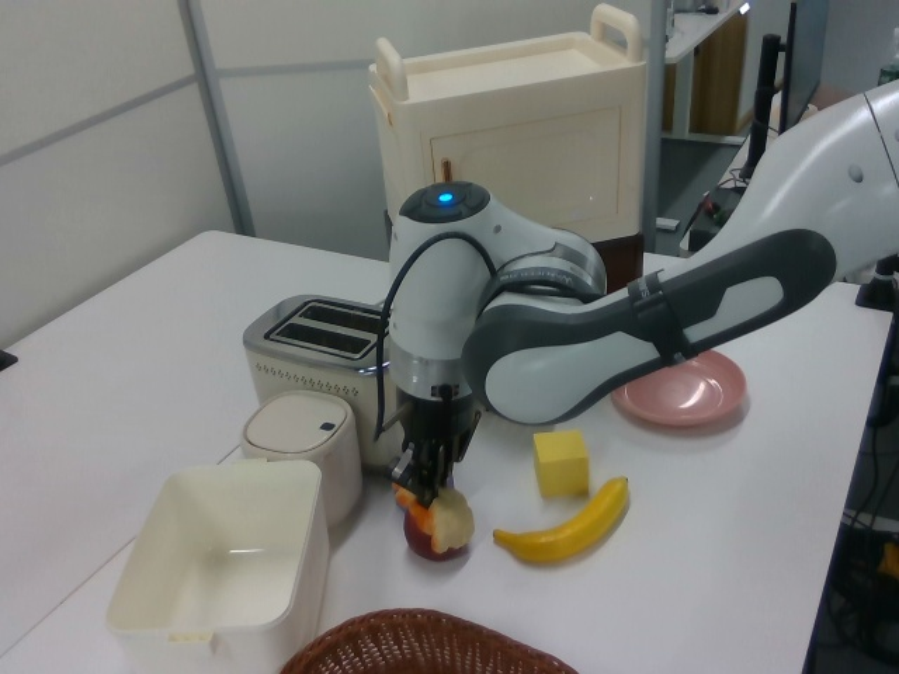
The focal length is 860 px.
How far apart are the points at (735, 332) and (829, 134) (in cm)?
14.1
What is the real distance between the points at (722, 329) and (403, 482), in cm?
34.2
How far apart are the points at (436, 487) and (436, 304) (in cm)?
24.8
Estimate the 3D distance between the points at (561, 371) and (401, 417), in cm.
23.9
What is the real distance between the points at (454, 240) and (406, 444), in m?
0.236
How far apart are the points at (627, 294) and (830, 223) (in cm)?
13.4
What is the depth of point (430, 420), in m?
0.764
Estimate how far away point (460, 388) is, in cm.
73.6
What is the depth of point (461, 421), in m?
0.776
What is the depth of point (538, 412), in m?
0.607
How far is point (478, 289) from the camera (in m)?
0.678
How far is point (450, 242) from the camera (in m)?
0.643
